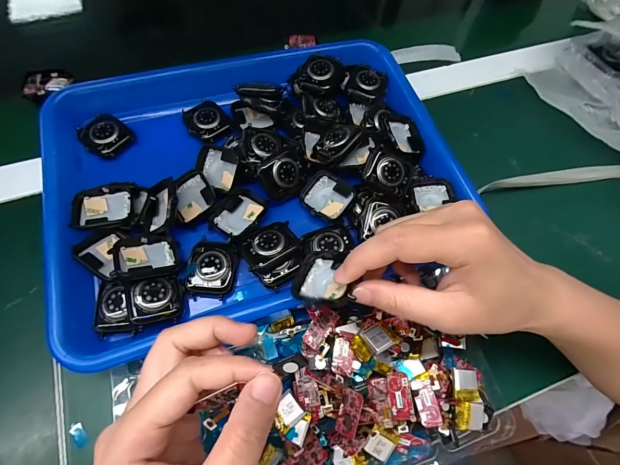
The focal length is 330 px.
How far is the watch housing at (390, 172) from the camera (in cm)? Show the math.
Endpoints: (365, 164), (409, 183)
Real size ≈ 4.0 cm
Size in pixels = √((409 − 365)² + (183 − 164)²) = 48 px
Depth = focal length × real size ÷ size in pixels = 330 × 4.0 ÷ 48 = 27.5 cm
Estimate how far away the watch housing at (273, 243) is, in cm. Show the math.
Endpoints: (244, 259), (293, 233)
Real size ≈ 4.3 cm
Size in pixels = √((293 − 244)² + (259 − 233)²) = 55 px
Depth = focal length × real size ÷ size in pixels = 330 × 4.3 ÷ 55 = 25.8 cm
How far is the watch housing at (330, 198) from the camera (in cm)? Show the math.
Endpoints: (340, 178), (312, 213)
Real size ≈ 3.9 cm
Size in pixels = √((340 − 312)² + (213 − 178)²) = 45 px
Depth = focal length × real size ÷ size in pixels = 330 × 3.9 ÷ 45 = 28.6 cm
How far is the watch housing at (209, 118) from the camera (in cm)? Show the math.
Endpoints: (188, 131), (223, 110)
Real size ≈ 3.8 cm
Size in pixels = √((223 − 188)² + (131 − 110)²) = 41 px
Depth = focal length × real size ÷ size in pixels = 330 × 3.8 ÷ 41 = 30.6 cm
